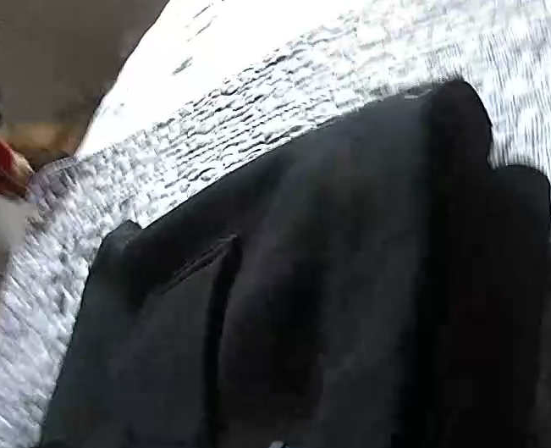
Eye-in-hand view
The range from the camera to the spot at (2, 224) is 212.5 cm.
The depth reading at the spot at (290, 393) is 15.6 cm.
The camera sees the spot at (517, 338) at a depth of 13.4 cm.
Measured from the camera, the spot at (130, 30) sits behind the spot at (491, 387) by 207.3 cm.
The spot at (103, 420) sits 26.1 cm from the camera.
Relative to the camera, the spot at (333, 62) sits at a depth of 41.6 cm.
